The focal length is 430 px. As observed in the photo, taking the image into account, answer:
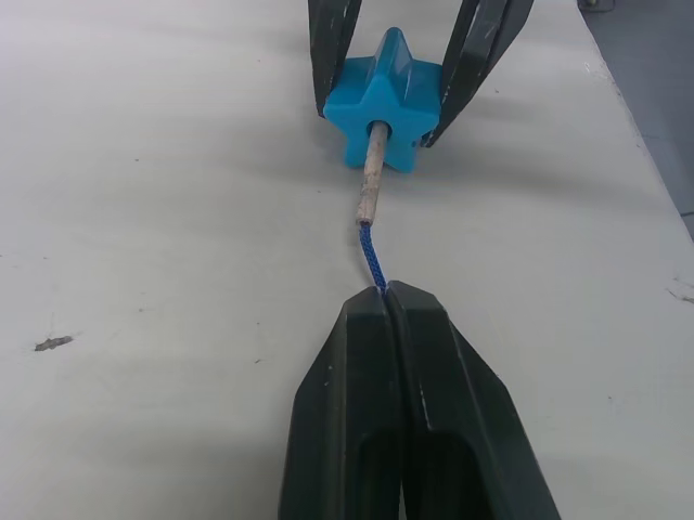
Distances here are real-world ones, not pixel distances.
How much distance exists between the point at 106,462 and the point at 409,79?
11.6 cm

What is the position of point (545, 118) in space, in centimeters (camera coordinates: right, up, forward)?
(7.2, 5.1, 15.3)

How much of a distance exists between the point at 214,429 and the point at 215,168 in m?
0.075

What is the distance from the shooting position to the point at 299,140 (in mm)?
137

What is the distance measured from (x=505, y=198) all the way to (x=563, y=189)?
0.067 feet

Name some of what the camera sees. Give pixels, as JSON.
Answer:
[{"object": "lace", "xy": [372, 254]}]

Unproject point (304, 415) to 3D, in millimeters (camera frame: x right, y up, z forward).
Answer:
(-6, -24, 65)

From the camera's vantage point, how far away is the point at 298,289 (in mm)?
105

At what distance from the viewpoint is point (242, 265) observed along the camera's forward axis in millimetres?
107

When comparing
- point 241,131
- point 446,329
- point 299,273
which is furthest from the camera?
point 241,131

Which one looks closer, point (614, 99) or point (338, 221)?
point (338, 221)

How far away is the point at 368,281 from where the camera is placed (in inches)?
4.21

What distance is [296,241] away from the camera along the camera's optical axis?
0.113 m

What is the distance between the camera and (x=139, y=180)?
0.401ft

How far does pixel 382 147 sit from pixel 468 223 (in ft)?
0.106

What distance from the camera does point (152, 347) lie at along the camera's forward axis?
0.311 ft

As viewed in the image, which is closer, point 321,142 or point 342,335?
point 342,335

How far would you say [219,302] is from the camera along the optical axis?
101 mm
